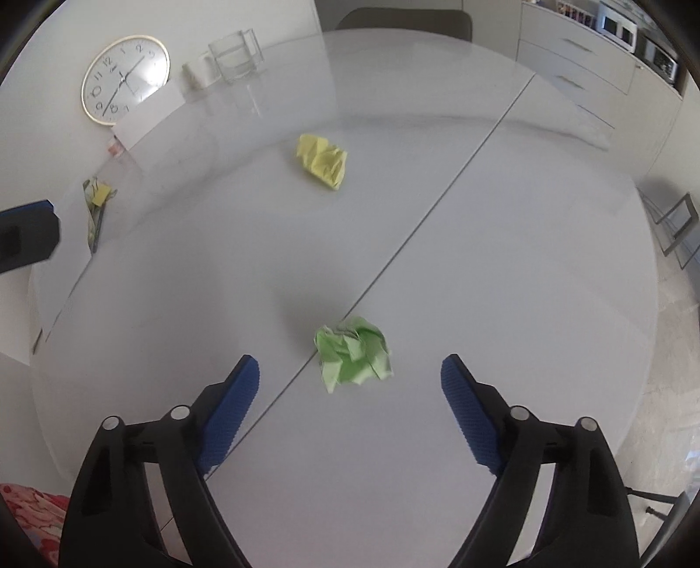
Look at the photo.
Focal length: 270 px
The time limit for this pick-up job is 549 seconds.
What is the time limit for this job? 549 seconds
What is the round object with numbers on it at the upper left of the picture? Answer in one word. Clock
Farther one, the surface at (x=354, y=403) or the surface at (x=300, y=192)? The surface at (x=300, y=192)
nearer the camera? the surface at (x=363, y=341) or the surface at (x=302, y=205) The surface at (x=363, y=341)
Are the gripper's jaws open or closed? Open
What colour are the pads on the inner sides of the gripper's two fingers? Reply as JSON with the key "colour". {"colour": "blue"}
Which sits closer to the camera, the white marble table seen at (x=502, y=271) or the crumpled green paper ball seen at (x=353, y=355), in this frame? The crumpled green paper ball
